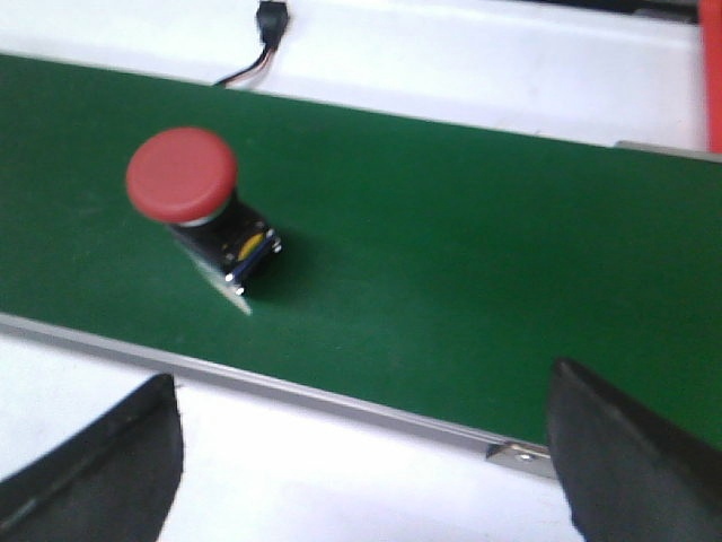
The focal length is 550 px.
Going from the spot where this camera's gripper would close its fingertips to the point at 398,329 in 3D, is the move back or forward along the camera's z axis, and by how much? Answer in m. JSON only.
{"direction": "forward", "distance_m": 0.123}

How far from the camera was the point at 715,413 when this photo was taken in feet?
0.721

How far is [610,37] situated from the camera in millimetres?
390

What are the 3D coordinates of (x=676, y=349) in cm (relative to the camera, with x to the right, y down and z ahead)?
(13.1, 3.8, 23.1)

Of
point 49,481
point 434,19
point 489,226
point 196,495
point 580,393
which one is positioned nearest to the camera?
point 49,481

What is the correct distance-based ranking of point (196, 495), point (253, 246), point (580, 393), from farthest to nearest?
point (196, 495) > point (253, 246) > point (580, 393)

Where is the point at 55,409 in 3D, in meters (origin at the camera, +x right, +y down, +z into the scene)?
(-0.162, 0.081, 0.301)

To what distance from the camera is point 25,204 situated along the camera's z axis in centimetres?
27.4

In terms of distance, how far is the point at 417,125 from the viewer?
0.283m

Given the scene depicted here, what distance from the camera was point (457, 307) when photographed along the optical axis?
0.795 ft

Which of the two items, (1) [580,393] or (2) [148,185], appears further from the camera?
(2) [148,185]

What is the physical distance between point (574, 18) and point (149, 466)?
0.413m

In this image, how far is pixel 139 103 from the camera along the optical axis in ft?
0.974

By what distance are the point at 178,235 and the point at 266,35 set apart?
0.242 metres

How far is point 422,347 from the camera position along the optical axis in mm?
236

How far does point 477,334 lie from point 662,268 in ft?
0.288

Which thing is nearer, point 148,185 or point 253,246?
point 148,185

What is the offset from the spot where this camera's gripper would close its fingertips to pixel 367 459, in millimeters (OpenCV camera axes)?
(2, 70, 166)

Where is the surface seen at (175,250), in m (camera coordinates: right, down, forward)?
(-0.085, -0.004, 0.260)

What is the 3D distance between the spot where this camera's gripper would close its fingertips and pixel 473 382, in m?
0.122

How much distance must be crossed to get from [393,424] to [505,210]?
12.1 cm

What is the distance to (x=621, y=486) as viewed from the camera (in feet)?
0.282

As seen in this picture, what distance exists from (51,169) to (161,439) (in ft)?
0.754

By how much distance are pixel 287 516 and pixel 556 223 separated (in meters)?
0.191

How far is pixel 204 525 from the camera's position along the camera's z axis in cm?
27.4

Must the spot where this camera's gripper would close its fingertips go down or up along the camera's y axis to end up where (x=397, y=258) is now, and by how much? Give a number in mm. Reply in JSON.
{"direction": "up", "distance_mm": 32}

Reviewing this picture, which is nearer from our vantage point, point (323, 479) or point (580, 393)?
point (580, 393)
